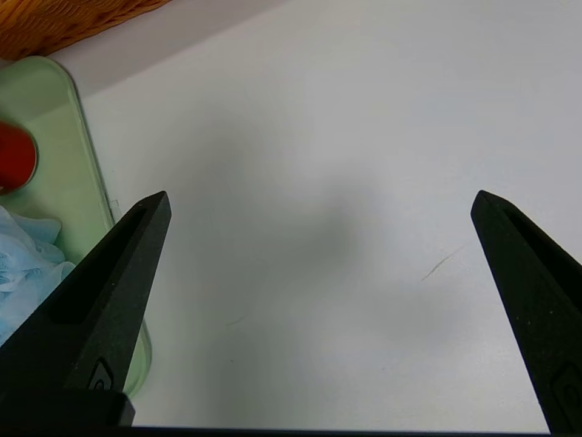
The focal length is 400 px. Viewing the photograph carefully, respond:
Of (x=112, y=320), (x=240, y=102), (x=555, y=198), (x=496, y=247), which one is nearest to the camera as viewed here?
(x=112, y=320)

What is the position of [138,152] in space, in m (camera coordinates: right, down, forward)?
(-0.113, -0.049, 0.291)

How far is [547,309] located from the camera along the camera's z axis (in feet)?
0.286

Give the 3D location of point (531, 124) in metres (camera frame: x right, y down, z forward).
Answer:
(0.152, -0.059, 0.250)

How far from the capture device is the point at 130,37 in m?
0.301

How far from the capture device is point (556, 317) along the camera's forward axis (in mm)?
84

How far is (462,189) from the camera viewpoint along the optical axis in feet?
0.829

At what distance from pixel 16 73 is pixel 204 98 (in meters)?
0.153

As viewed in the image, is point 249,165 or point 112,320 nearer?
point 112,320

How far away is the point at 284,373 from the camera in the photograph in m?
0.258

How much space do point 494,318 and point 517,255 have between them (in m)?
0.164

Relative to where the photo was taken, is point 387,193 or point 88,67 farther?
point 88,67

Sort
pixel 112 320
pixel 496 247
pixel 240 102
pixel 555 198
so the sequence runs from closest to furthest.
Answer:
pixel 112 320, pixel 496 247, pixel 555 198, pixel 240 102

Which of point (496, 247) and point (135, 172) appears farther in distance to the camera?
point (135, 172)

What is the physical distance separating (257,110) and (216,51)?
0.186 ft

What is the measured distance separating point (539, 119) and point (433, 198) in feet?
0.268

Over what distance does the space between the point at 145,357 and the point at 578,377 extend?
260mm

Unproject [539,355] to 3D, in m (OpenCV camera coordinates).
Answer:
(0.057, 0.032, 0.090)

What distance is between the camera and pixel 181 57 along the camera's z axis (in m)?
0.294

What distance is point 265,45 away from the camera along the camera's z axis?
28.5 cm

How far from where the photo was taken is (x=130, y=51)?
30.0 cm

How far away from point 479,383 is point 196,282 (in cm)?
19.2

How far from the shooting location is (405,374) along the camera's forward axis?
245 mm
